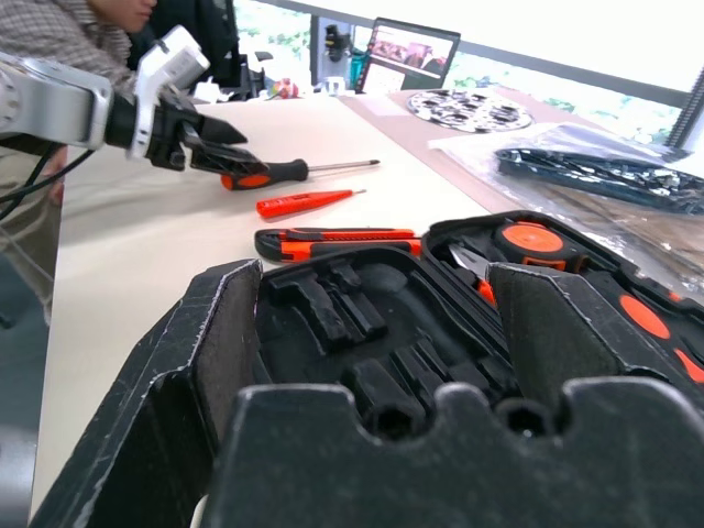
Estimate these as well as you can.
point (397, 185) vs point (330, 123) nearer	point (397, 185)
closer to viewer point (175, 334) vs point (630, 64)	point (175, 334)
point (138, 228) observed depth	0.38 m
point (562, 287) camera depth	0.07 m
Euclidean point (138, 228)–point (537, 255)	0.33 m
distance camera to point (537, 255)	0.33 m
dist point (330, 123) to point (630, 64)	0.66 m
